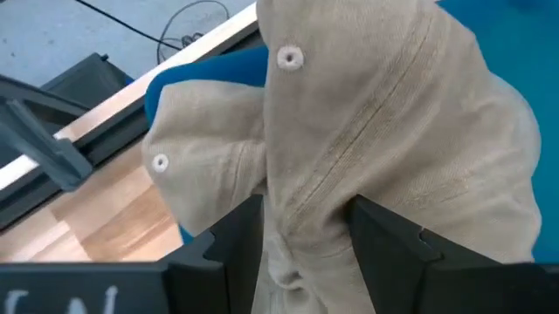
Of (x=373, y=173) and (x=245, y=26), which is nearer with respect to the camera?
(x=373, y=173)

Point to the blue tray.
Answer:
(196, 74)

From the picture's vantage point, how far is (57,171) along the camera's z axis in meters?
0.185

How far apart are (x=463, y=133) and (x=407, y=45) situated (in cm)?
4.2

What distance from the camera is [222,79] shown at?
160 mm

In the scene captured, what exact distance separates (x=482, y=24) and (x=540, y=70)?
4.9cm

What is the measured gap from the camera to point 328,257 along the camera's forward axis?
0.361 ft

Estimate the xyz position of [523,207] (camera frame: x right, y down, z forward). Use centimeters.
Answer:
(9.7, 1.9, 11.2)

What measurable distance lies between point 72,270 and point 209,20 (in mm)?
1229

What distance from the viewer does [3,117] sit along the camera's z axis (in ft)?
0.575

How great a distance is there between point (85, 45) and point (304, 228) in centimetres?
132.6

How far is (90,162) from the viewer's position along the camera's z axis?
19.7cm

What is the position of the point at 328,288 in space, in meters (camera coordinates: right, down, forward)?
(0.019, 0.052, 0.114)

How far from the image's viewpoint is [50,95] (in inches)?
9.30

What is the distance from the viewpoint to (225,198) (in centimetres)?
11.7

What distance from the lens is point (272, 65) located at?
0.321 ft

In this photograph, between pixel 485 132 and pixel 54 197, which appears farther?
pixel 54 197

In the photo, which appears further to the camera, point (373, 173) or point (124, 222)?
point (124, 222)
